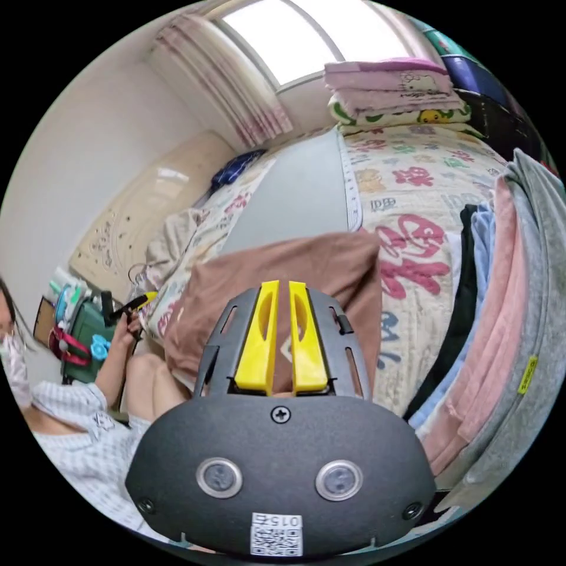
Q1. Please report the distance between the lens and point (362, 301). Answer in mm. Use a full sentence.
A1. Point (362, 301) is at a depth of 370 millimetres.

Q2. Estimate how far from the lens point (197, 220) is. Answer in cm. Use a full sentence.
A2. The distance from the camera to point (197, 220) is 138 centimetres.

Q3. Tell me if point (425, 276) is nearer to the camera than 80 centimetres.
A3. Yep

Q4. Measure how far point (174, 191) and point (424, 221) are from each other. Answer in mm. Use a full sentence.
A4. distance from point (174, 191) to point (424, 221) is roughly 2439 millimetres

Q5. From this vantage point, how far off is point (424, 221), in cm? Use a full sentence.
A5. Relative to the camera, point (424, 221) sits at a depth of 39 centimetres.

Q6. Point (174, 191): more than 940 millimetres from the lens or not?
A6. Yep

